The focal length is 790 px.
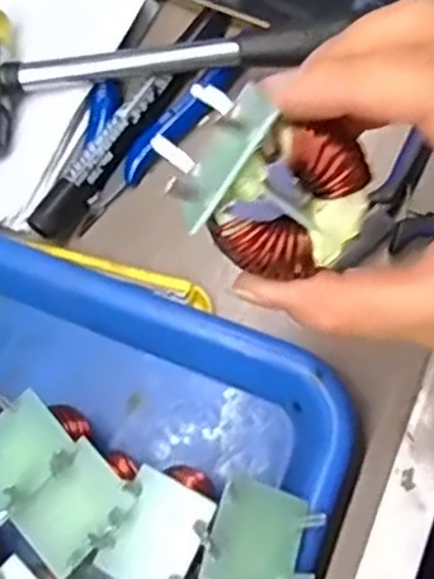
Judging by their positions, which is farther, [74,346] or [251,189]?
[74,346]

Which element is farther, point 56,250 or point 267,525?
point 56,250

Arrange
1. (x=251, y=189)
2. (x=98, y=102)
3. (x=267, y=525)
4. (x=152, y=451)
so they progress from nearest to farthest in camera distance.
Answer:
1. (x=251, y=189)
2. (x=267, y=525)
3. (x=152, y=451)
4. (x=98, y=102)

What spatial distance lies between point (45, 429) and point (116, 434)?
0.135 feet

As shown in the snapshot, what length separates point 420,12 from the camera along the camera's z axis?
0.177 m

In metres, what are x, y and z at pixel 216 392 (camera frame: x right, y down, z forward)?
(0.000, 0.041, 0.327)

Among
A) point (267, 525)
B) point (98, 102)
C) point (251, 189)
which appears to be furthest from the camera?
point (98, 102)

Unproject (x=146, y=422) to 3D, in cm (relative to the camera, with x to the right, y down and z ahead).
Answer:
(-2.8, 5.1, 32.3)

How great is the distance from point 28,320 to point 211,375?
8.1 centimetres

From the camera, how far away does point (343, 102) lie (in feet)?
0.561

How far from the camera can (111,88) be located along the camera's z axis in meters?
0.355

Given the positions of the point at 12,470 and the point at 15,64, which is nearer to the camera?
the point at 12,470

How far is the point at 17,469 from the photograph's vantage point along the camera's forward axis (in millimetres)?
281

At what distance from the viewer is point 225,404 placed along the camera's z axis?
0.325 metres

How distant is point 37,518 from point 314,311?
132 millimetres

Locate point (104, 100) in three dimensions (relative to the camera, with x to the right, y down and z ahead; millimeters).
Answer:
(-52, -86, 354)

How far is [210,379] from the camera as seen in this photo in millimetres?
327

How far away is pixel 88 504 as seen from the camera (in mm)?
277

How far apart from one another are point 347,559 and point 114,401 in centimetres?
10.6

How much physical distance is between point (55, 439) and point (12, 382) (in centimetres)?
5.5

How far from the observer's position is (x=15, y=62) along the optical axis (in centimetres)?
35.0

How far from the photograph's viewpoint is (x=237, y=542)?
270 mm

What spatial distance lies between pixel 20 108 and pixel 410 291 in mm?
228
